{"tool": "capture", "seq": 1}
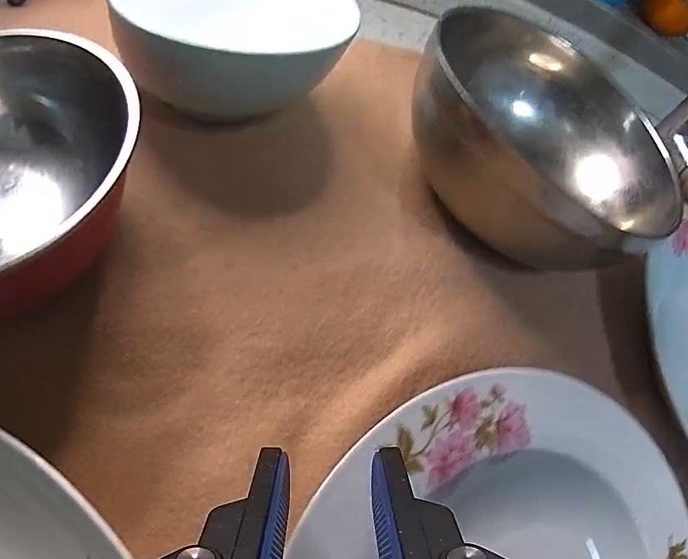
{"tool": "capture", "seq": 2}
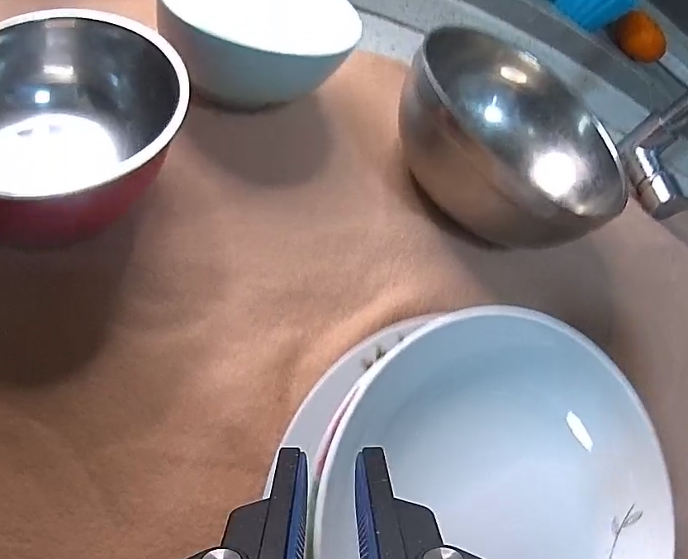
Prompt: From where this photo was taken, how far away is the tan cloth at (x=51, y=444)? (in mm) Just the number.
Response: 152

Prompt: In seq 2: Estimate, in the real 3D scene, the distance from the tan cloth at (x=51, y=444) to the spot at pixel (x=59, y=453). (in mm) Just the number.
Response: 4

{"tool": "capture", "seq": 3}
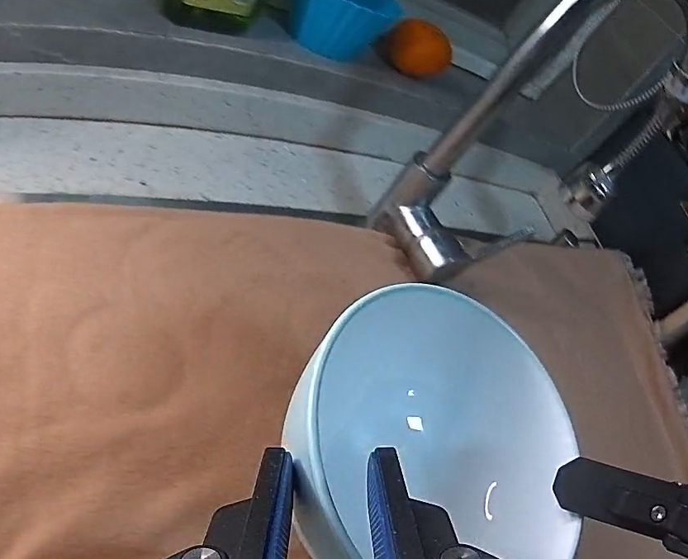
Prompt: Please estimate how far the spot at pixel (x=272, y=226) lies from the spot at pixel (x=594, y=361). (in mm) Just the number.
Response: 333

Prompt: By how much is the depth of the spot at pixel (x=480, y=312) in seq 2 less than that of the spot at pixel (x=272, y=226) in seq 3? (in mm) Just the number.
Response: 169

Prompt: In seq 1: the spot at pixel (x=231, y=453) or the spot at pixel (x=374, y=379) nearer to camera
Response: spot at pixel (x=231, y=453)

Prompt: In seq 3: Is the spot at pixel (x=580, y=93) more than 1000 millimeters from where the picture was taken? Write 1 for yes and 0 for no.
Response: 0

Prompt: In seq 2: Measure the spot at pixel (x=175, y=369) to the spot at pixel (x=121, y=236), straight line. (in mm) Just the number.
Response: 63

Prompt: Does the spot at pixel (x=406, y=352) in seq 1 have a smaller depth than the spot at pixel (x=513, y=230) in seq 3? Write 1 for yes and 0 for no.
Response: 1

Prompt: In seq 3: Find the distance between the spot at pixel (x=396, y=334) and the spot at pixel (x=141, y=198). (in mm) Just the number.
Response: 277

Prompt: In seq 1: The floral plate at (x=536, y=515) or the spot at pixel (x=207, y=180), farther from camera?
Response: spot at pixel (x=207, y=180)

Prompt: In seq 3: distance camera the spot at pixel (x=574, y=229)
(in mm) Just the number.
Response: 615

